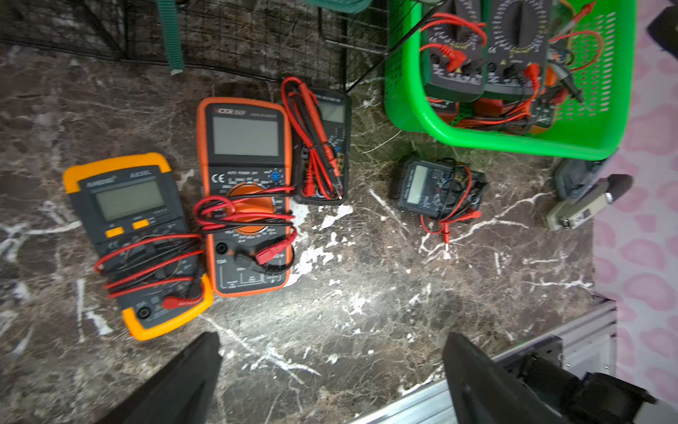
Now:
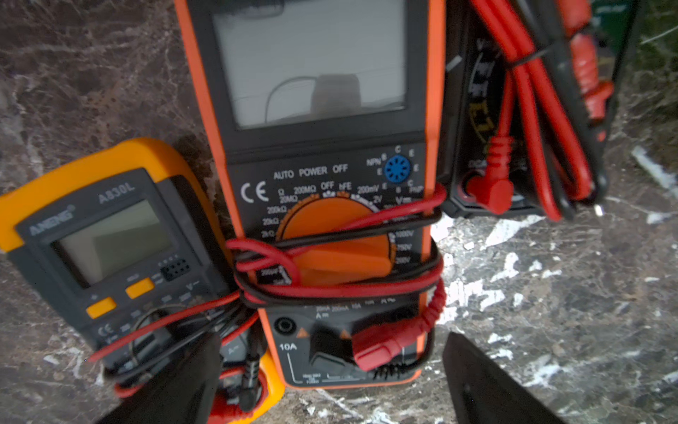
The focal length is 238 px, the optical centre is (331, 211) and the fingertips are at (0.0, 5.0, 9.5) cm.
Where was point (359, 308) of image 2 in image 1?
[259, 236]
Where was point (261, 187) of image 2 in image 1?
[221, 176]
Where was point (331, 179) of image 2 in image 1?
[250, 176]
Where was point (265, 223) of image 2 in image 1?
[220, 192]
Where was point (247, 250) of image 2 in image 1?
[212, 201]
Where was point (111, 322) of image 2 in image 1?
[118, 240]
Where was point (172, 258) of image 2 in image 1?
[162, 210]
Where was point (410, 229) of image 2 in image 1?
[281, 198]
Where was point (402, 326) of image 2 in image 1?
[278, 243]
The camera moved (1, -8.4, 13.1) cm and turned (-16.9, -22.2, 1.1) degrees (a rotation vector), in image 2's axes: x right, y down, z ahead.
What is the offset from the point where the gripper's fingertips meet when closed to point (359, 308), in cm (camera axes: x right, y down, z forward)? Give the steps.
Same point in image 1: (259, 236)
Lens distortion: small
Without the rotation = (259, 236) rotated by (16.9, 22.2, -1.1) degrees = (354, 165)
Shift in y = 165 - 308 = -143 px
Pixels from centre = 165 - 211 = -46 px
Depth = (focal length * move down - pixels from centre * move ahead) / shift = (238 * (-8.4) - (-46) * 13.1) / (-143) = (-1999.2 - (-602.6)) / (-143) = -1396.6 / (-143) = 9.8 cm
Right of the camera: about 1.2 cm
Down from the camera: about 3.7 cm
From the fingertips = (right, down, depth) - fingertips = (1.2, 3.7, 9.8) - (0.0, 5.0, 9.5) = (1.2, -1.3, 0.3) cm
Would closing now pinch that exact spot? maybe
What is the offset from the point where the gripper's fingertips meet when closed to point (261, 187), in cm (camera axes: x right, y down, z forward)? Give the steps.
Same point in image 1: (221, 176)
Lens distortion: small
Without the rotation = (221, 176) rotated by (16.9, 22.2, -1.1) degrees = (315, 107)
Shift in y = 107 - 187 = -80 px
Pixels from centre = 107 - 211 = -104 px
Depth = (focal length * move down - pixels from centre * move ahead) / shift = (238 * (-8.4) - (-104) * 13.1) / (-80) = (-1999.2 - (-1362.4)) / (-80) = -636.8 / (-80) = 8.0 cm
Right of the camera = (x - centre x) * depth / focal length = (261 - 331) * 8.0 / 238 = -2.4 cm
Down from the camera = (y - centre y) * depth / focal length = (187 - 211) * 8.0 / 238 = -0.8 cm
From the fingertips = (right, down, depth) - fingertips = (-2.4, -0.8, 8.0) - (0.0, 5.0, 9.5) = (-2.4, -5.8, -1.5) cm
Would closing now pinch that exact spot? no
